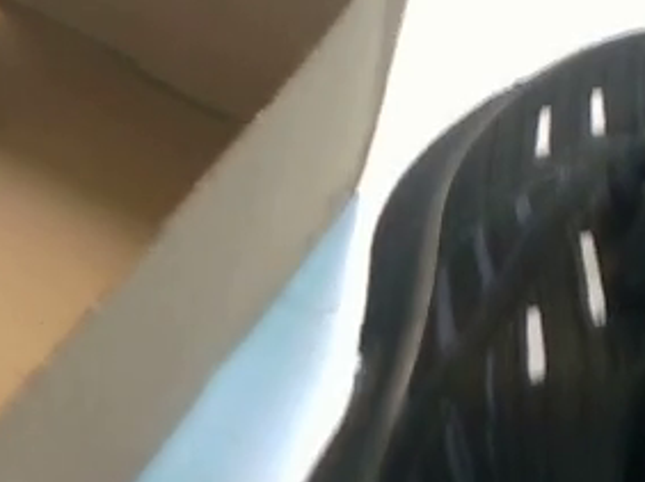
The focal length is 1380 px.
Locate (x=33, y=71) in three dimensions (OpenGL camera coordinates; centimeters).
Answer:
(-11.2, 6.5, -55.2)

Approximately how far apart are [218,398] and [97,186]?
101 millimetres

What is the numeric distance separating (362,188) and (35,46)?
142 mm

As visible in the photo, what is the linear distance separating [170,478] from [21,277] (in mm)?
95

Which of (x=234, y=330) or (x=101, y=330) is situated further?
(x=234, y=330)

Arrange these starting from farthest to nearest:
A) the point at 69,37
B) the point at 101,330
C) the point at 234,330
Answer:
1. the point at 69,37
2. the point at 234,330
3. the point at 101,330

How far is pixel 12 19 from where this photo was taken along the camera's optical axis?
1.861 ft

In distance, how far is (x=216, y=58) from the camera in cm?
52.1

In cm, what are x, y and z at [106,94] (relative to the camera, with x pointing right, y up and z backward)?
(-8.4, 5.6, -54.8)

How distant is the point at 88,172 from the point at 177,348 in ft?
0.43

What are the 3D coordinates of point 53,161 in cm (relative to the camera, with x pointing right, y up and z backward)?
(-10.0, 3.0, -52.6)

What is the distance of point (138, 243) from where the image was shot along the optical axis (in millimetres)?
506

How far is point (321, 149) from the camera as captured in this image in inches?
17.67

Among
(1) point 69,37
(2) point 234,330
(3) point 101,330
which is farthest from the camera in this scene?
(1) point 69,37

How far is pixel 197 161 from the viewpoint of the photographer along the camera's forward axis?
1.748 ft

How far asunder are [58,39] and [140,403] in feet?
0.68

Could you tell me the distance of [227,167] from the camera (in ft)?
1.22

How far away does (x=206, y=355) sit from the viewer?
44.8 centimetres

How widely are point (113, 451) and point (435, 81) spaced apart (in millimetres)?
240

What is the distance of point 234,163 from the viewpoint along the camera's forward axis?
0.38 metres

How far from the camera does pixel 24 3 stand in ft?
1.83
